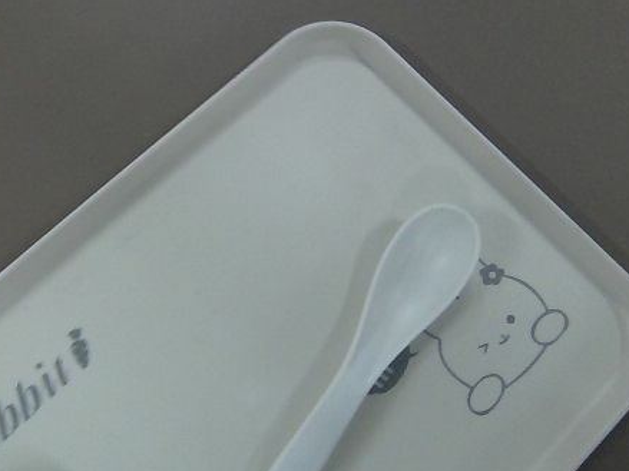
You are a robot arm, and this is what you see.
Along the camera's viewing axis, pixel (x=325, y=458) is 26.0 cm out.
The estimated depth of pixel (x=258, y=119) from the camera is 28.9 cm.
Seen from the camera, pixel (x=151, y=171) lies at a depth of 28.1 cm.
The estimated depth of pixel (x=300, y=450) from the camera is 25.9 cm.
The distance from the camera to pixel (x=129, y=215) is 27.8 cm.
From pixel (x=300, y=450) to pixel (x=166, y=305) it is 7.8 cm.
